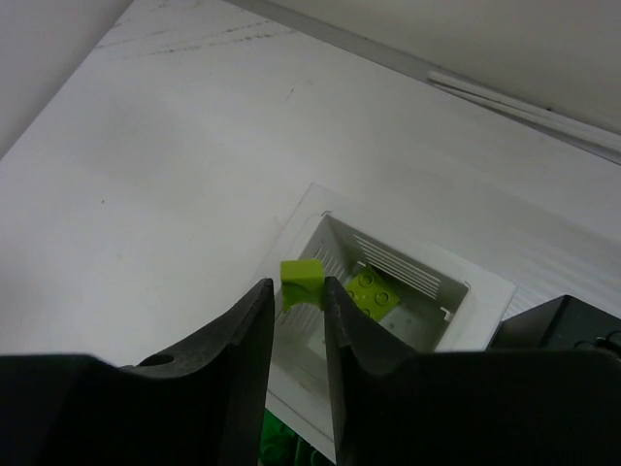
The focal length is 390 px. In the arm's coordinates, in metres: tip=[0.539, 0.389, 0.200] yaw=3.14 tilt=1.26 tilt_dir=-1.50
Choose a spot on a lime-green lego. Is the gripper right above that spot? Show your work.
Lime-green lego: at (370, 291)
Spot straight below the gripper: (299, 285)
Gap right in the image ≈ 0.015 m
Gap up in the image ≈ 0.023 m
Image right, in the arm's axes = (cos(yaw), sin(yaw)) = (cos(3.14), sin(3.14)) = (-1.000, 0.002)
Image up, in the arm's axes = (-sin(yaw), cos(yaw)) = (-0.002, -1.000)
Move = gap right · image right + gap up · image up = 0.015 · (-1.000, 0.002) + 0.023 · (-0.002, -1.000) = (-0.015, -0.023) m
Goal = tip + move = (0.539, 0.389) + (-0.015, -0.023) = (0.524, 0.366) m
Length of the move = √((-0.015)² + (-0.023)²) = 0.027 m
Lined up (within 0.02 m)? 0.027 ≥ 0.02, so no
